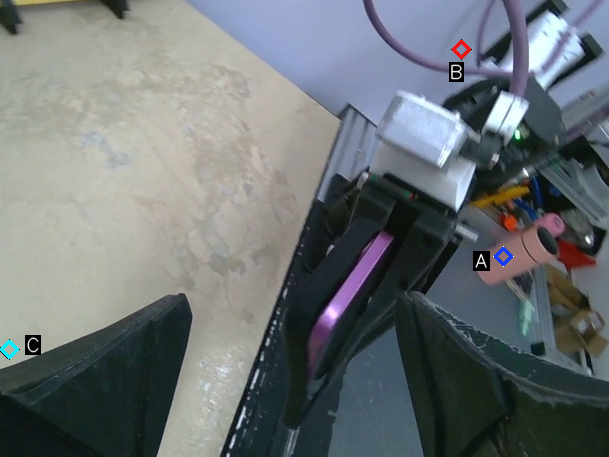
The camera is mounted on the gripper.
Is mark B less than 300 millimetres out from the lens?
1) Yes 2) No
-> 2
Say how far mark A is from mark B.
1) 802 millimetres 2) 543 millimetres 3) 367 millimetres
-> 3
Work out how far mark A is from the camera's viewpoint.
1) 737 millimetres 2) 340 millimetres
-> 1
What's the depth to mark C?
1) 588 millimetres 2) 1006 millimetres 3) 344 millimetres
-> 3
